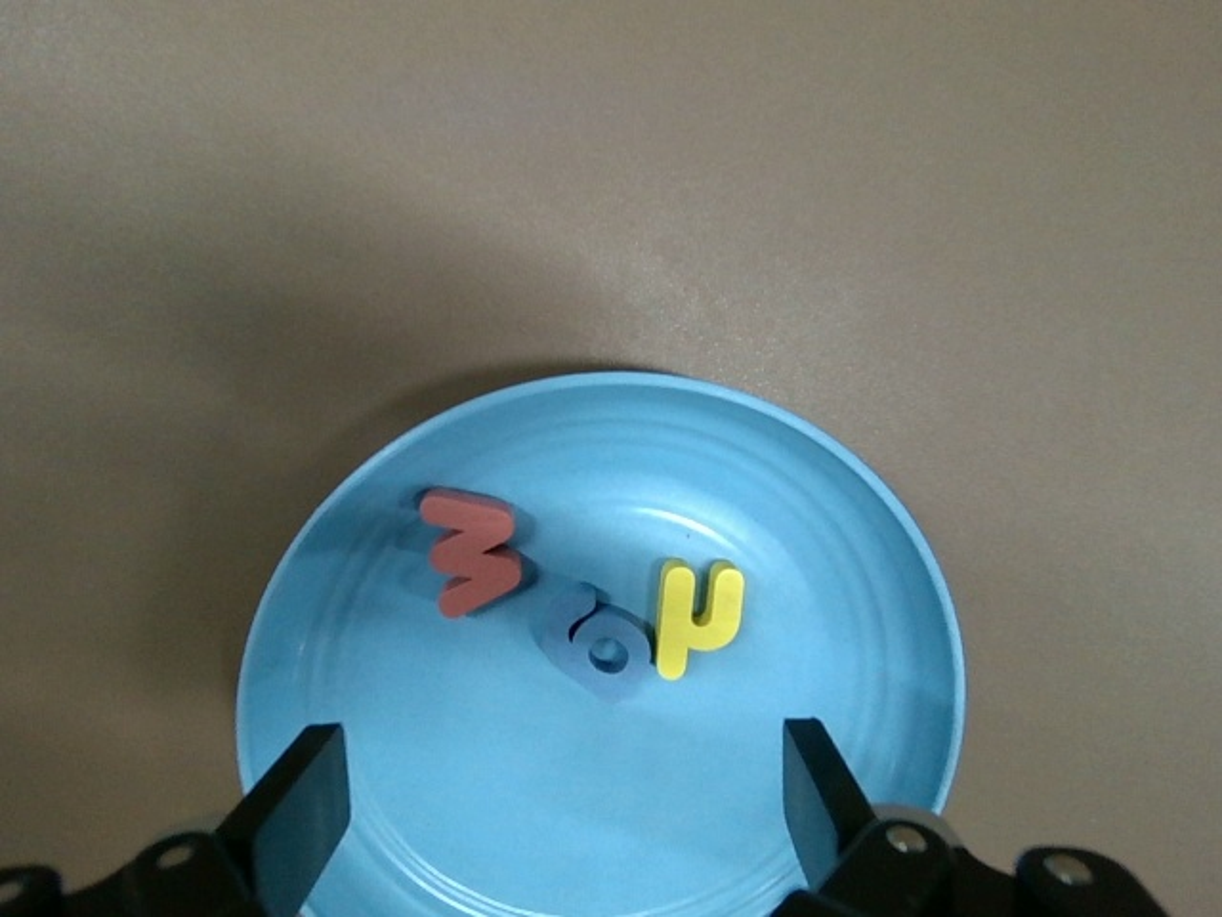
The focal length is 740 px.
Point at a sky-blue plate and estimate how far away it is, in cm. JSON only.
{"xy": [520, 793], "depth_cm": 21.9}
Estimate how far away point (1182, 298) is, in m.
0.217
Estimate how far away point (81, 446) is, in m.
0.194
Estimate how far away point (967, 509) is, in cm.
22.3
